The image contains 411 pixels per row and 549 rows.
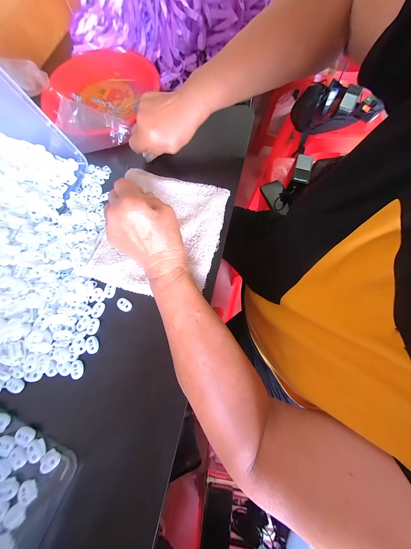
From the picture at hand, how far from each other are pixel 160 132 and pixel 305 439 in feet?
1.360

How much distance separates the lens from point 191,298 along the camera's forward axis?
20.4 cm

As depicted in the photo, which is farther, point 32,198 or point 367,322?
point 32,198

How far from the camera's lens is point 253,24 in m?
0.223

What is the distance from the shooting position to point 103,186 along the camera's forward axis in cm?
32.3

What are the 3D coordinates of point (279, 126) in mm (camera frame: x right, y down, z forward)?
(504, -1005, 1216)

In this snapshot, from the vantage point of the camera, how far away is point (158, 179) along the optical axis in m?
0.298

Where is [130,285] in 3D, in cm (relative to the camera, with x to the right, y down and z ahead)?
(-10.8, 1.6, 25.9)

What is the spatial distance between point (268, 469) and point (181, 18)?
2.326 feet

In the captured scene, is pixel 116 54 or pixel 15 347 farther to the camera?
pixel 116 54

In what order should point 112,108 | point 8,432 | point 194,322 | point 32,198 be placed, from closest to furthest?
point 194,322 < point 8,432 < point 32,198 < point 112,108

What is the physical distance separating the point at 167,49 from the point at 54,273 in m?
0.503

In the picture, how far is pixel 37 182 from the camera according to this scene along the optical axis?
0.294 metres

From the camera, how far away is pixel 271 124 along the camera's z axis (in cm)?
120.9

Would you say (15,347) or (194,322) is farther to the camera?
(15,347)

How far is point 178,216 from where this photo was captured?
11.14 inches

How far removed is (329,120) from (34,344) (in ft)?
3.477

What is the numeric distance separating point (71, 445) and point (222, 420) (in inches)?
7.92

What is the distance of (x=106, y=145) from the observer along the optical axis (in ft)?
1.093

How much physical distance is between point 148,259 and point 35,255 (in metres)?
0.195

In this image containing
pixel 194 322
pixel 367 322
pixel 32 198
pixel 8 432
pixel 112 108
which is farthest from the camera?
pixel 112 108

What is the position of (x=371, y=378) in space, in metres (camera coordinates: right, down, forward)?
(0.128, 0.080, 0.137)

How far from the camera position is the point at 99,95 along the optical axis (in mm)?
378
